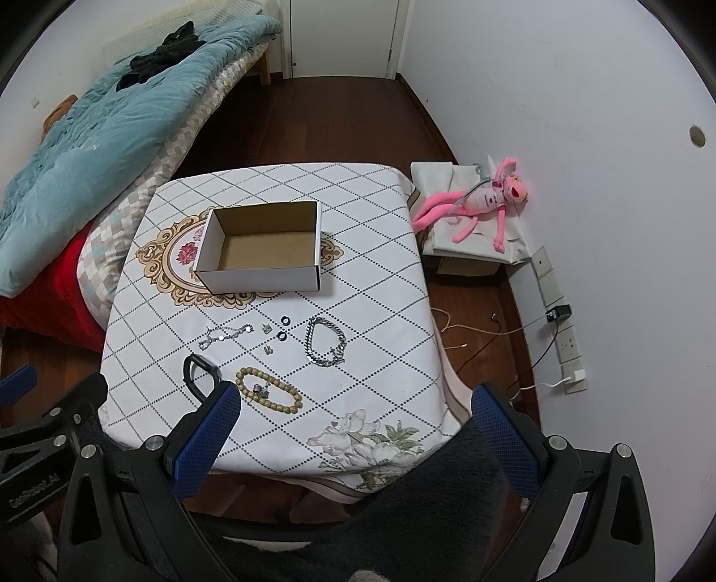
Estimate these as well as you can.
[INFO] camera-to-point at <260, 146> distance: 122 centimeters.
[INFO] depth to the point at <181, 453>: 6 centimeters.
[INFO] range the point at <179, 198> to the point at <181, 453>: 60 centimeters.
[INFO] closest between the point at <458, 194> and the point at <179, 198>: The point at <179, 198>.
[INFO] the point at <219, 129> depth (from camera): 129 centimeters.
